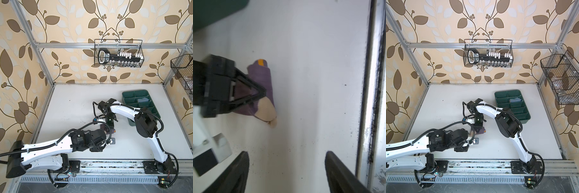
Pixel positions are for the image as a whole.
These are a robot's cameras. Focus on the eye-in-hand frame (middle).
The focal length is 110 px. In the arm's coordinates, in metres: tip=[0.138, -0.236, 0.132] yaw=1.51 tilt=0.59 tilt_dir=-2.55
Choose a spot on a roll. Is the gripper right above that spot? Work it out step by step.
Roll: at (262, 78)
Where the gripper would land: (310, 123)
Offset right in the image: about -0.086 m
Offset up in the image: about 0.083 m
Image right, in the arm's axes = (cos(yaw), sin(yaw)) = (cos(1.51), sin(1.51)) = (0.061, 0.998)
Image up, in the arm's axes = (-sin(yaw), cos(yaw)) = (-0.998, 0.061)
Move = offset right * image right + offset up * image up = -0.086 * (0.061, 0.998) + 0.083 * (-0.998, 0.061) = (-0.088, -0.081) m
Goal = tip + move = (0.138, -0.236) + (-0.088, -0.081) = (0.050, -0.317) m
Distance to move = sqrt((-0.088)^2 + (-0.081)^2) = 0.120 m
Lined up (within 0.02 m)? 0.120 >= 0.02, so no
